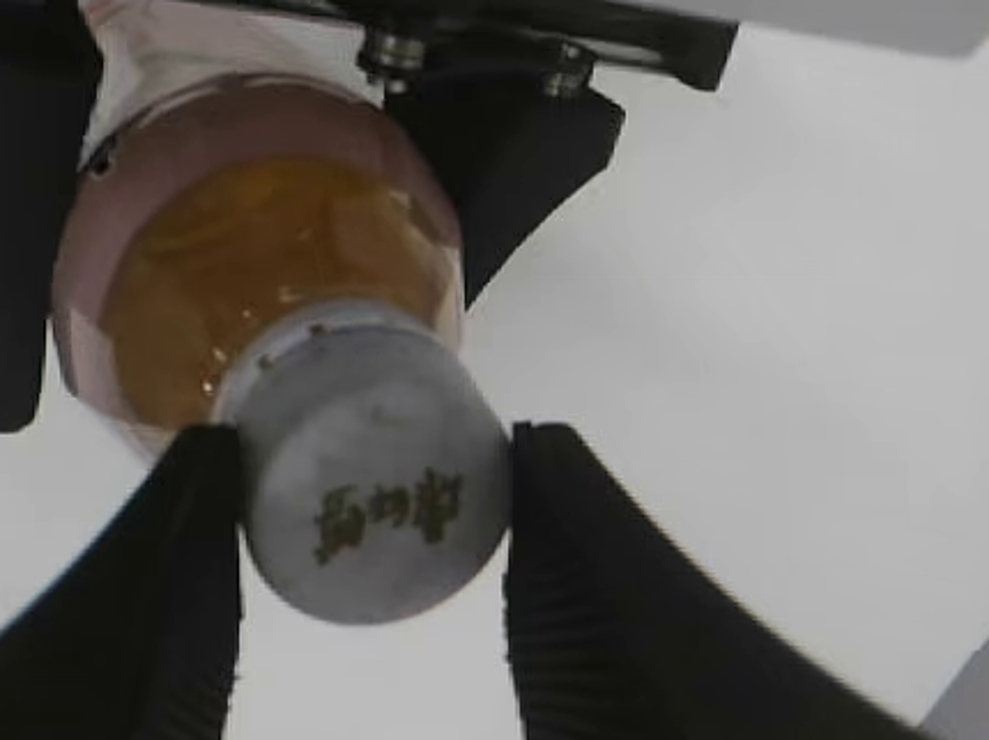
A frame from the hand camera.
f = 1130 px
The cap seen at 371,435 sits 1.4 centimetres from the gripper's fingertips.
